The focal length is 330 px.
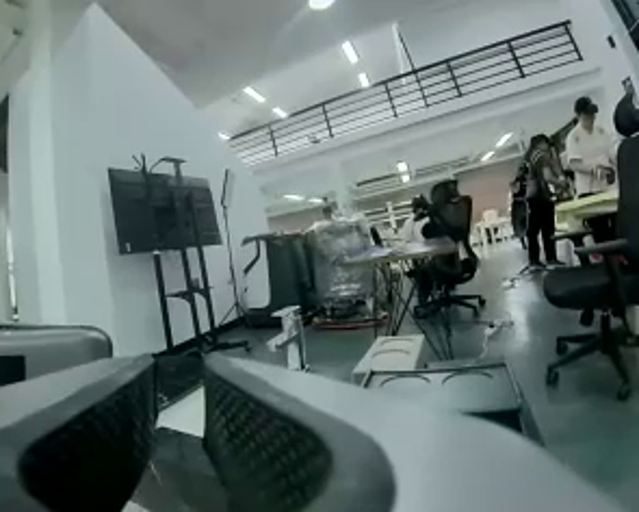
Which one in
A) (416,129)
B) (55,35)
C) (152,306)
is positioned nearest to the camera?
(55,35)

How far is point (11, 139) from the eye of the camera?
4.462 ft

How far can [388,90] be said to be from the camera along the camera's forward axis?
5.775 meters

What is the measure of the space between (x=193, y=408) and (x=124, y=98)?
2633 mm

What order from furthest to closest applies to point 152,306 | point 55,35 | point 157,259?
point 152,306
point 157,259
point 55,35

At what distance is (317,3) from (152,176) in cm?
436.0

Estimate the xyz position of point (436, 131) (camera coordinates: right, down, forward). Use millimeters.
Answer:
(2011, -1940, 5412)

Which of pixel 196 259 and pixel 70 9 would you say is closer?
pixel 70 9

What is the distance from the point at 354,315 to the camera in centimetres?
332.5

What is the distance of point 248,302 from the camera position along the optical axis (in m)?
3.603

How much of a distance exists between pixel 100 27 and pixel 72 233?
232.2 cm

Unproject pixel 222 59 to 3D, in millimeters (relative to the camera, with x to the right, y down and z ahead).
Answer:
(-1840, -4229, 6072)

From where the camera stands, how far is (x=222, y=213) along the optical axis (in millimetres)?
3542

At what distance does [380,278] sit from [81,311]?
110.52 inches

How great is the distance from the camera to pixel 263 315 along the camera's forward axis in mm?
3522

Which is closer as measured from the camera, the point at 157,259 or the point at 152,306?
the point at 157,259

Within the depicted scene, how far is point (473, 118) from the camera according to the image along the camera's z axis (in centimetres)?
523.2

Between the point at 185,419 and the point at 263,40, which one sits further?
the point at 263,40

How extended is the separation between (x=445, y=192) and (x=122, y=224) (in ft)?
8.434

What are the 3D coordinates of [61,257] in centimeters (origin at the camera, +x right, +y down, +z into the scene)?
(-92.7, 3.8, 95.4)

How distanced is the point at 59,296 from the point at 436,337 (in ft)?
8.026

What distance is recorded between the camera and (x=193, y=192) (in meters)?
2.650

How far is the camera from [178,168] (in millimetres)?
2441
